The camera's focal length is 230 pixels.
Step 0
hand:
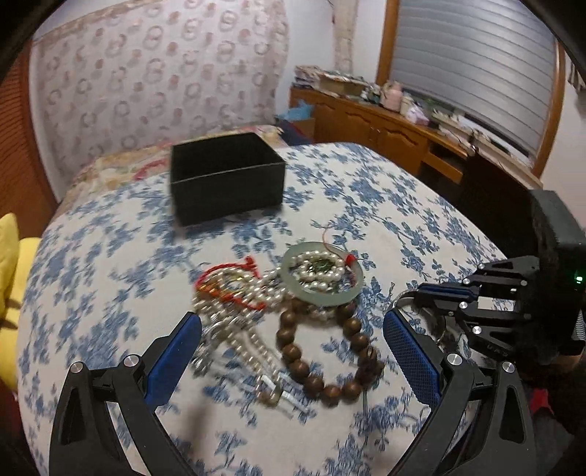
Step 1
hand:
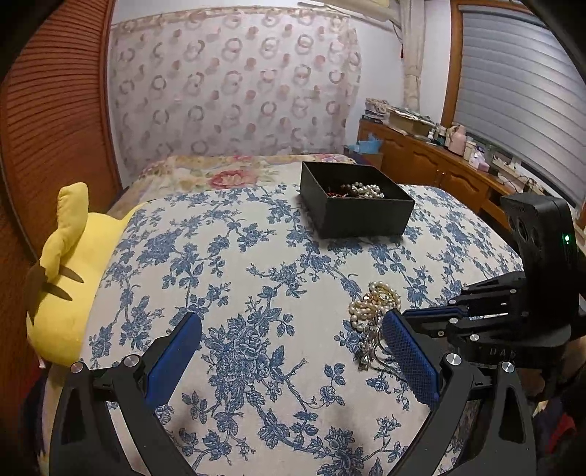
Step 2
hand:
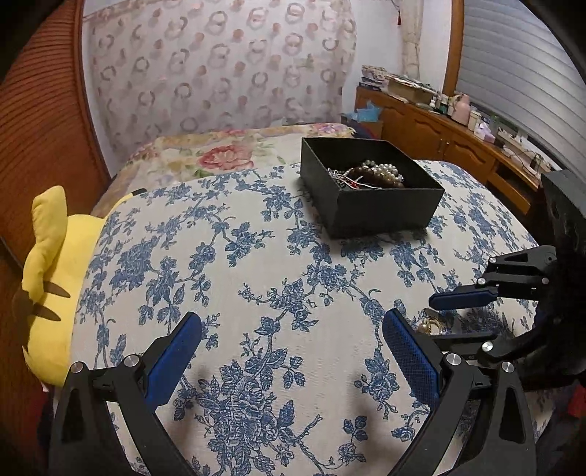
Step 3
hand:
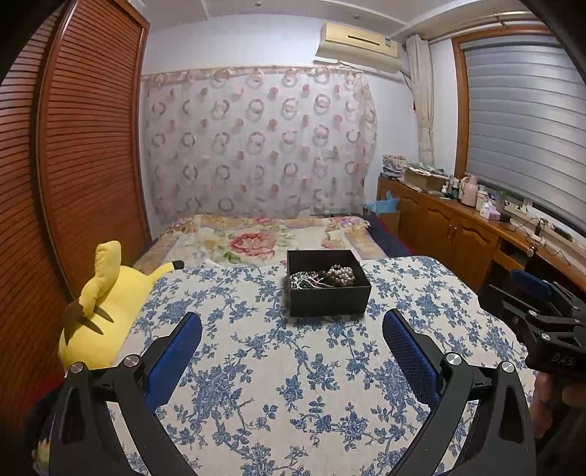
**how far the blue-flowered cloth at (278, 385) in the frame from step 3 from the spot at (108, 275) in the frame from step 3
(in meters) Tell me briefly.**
~0.524 m

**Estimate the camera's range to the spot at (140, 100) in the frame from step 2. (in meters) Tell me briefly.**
It's roughly 1.236 m from the lens.

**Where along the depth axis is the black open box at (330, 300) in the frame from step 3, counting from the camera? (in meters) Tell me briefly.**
I'd say 0.338 m.

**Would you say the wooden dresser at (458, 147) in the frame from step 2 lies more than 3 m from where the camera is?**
No

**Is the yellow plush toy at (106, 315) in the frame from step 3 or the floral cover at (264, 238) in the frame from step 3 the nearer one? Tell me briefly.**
The yellow plush toy is closer to the camera.

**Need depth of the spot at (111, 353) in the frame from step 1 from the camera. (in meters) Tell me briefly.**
Depth: 0.133 m.

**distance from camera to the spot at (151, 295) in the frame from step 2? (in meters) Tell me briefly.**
It's roughly 0.165 m from the lens.

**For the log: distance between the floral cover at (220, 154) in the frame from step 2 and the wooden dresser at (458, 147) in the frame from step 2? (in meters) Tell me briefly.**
My estimate is 1.415 m.

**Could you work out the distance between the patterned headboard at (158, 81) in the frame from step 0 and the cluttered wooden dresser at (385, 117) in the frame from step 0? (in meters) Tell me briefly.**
About 1.783 m.

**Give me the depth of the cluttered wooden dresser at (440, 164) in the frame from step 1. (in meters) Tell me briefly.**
I'd estimate 1.258 m.

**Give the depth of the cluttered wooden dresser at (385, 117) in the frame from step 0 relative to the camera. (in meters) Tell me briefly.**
It's 1.208 m away.

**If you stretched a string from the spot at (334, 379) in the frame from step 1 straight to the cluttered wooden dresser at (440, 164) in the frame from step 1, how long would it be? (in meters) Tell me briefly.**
About 1.650 m.

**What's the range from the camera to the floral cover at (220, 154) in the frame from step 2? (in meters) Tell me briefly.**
About 0.976 m from the camera.

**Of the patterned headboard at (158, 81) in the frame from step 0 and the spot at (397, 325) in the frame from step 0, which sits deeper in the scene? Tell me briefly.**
The patterned headboard at (158, 81) in the frame from step 0 is the farther one.

